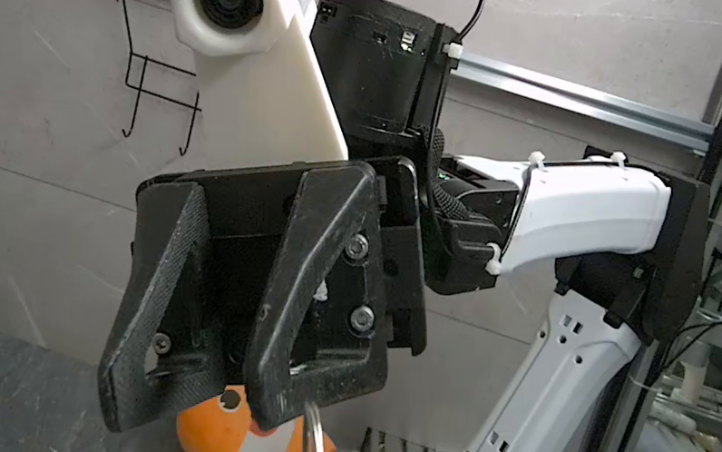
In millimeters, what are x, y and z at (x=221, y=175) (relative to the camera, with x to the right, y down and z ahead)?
(-47, -17, 202)

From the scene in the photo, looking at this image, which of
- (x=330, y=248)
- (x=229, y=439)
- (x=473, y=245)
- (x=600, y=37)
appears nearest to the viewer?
(x=330, y=248)

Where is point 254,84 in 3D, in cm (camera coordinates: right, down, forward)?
(-3.6, -4.5, 19.9)

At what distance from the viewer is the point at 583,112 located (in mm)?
720

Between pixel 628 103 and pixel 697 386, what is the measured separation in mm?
747

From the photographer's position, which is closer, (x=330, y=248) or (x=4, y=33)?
(x=330, y=248)

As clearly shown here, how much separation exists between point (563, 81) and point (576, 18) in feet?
0.244

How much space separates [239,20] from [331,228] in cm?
6.6

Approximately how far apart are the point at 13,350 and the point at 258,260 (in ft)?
2.282

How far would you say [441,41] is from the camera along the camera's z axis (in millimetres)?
293

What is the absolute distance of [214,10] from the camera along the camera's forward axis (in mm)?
176

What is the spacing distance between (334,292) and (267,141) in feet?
0.192

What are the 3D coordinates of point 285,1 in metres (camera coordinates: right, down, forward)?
(-0.023, -0.062, 0.173)

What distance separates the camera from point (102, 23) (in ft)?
2.419

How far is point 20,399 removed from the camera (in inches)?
27.29

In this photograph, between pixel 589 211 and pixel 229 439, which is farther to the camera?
pixel 229 439

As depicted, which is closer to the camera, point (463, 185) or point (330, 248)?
point (330, 248)

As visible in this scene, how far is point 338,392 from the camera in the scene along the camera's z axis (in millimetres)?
176

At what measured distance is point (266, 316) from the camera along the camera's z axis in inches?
5.60

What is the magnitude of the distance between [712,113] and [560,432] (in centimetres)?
44.8

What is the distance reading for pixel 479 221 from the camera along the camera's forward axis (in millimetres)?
324

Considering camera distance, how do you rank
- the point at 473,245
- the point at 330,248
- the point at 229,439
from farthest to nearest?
1. the point at 229,439
2. the point at 473,245
3. the point at 330,248

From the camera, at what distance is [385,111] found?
0.278m
